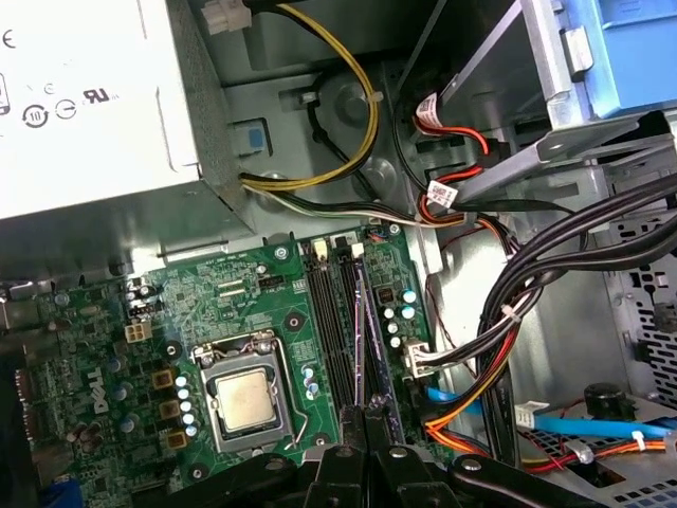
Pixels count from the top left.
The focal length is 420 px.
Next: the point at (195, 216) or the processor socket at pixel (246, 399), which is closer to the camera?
That would be the point at (195, 216).

